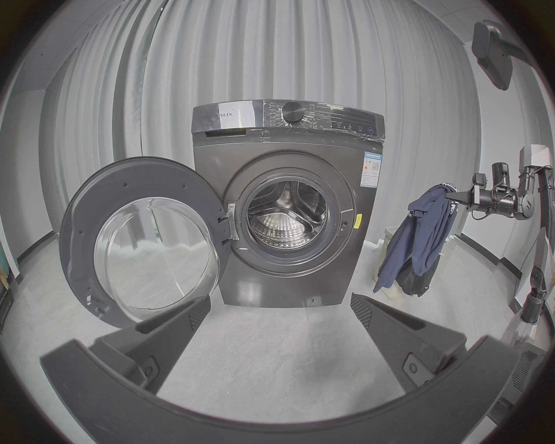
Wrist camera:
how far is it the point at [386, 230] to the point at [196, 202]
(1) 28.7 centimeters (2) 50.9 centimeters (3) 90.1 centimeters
3
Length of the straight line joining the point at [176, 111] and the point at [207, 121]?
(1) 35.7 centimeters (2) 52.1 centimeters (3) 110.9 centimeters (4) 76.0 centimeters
4
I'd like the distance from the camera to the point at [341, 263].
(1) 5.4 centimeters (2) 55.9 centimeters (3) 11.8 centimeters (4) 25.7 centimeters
2
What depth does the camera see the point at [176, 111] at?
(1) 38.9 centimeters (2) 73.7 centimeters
2
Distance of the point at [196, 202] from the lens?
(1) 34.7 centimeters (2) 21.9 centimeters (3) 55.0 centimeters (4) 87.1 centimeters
1
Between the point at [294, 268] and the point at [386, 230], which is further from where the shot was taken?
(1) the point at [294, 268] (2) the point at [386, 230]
2
